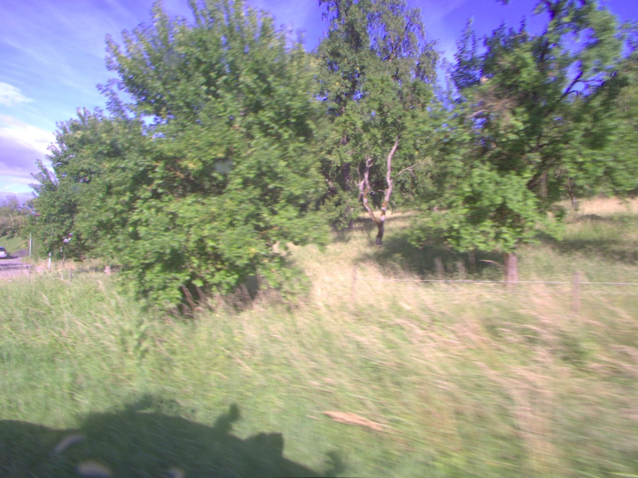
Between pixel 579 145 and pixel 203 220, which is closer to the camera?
pixel 203 220

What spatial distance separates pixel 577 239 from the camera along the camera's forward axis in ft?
56.5

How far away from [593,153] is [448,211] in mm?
3128

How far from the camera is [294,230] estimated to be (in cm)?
664

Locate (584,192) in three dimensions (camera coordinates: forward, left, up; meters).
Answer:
(10.69, -7.23, 1.20)

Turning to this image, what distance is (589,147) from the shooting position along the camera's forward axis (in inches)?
328

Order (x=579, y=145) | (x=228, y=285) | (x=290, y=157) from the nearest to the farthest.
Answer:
1. (x=228, y=285)
2. (x=290, y=157)
3. (x=579, y=145)

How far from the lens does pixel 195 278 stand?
7.79m

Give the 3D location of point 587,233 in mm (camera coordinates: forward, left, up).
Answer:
(17777, -12197, 240)

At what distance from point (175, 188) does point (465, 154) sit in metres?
7.20

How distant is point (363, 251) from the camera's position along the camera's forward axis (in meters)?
18.3

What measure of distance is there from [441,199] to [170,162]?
7128mm

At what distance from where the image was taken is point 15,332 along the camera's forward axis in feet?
20.5

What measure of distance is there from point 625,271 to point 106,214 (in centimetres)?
1242

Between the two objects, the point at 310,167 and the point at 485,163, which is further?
the point at 485,163

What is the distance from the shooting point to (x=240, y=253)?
6166 mm

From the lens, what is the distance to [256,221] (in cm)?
730

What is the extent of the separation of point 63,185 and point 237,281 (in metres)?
15.1

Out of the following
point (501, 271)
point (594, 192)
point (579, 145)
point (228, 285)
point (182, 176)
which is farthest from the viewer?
point (501, 271)

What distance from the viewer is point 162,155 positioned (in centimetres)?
769

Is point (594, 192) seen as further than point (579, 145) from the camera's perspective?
Yes

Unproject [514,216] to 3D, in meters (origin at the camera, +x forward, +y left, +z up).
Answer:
(9.79, -4.87, 0.54)

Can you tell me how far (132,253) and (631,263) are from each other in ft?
44.9
